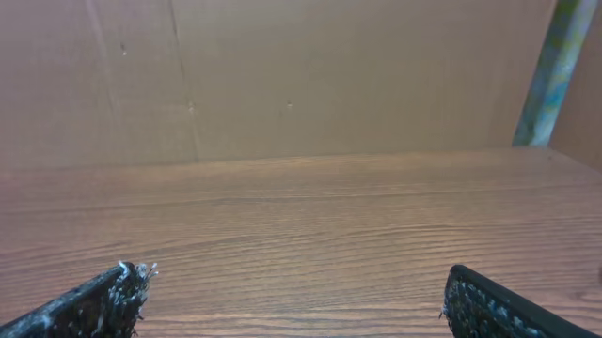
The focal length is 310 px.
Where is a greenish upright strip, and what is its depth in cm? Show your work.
Pixel: (555, 65)
Opposite edges: (536, 66), (570, 78)
Size in pixels = √((570 - 536)² + (78 - 66)²) = 36 px
True size ≈ 6.8 cm
Depth = focal length × true size / size in pixels = 310 × 6.8 / 36 = 58.6 cm
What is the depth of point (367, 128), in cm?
61.7
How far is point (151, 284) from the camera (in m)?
0.337
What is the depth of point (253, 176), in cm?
56.9
